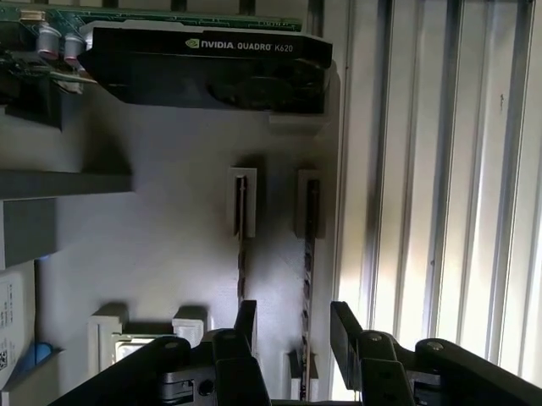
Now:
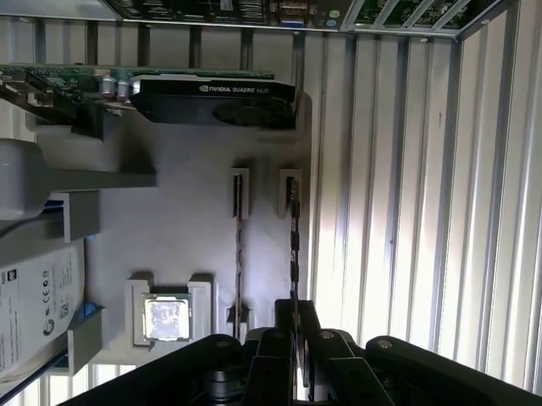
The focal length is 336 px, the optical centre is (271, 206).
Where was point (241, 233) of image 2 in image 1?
[246, 255]
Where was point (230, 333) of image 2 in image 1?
hidden
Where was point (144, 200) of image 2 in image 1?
[115, 210]
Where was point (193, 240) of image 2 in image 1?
[180, 263]
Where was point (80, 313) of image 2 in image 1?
[28, 359]
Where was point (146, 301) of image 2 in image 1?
[118, 344]
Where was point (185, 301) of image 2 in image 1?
hidden
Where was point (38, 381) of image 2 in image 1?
out of view
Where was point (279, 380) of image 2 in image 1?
on the gripper
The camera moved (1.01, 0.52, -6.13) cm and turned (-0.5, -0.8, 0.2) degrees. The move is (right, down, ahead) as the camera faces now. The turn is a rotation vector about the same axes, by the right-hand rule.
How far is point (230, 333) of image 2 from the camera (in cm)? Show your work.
Match in image 1: hidden, so can't triangulate
Depth ≈ 25.6 cm
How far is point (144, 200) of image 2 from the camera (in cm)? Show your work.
Match in image 1: (115, 210)
Lens distortion: small
With the camera's turn undone = (115, 210) rotated by (0.5, 0.8, -0.2) degrees = (121, 208)
Shift in x = 121 − 144 = -23 px
Pixels from centre = 121 − 271 = -150 px
Depth = (focal length × move right − pixels from centre × move ahead) / shift = (336 × 1.01 − (-150) × (-6.13)) / (-23) = (339.36 − 919.5) / (-23) = -580.14 / (-23) = 25.2 cm
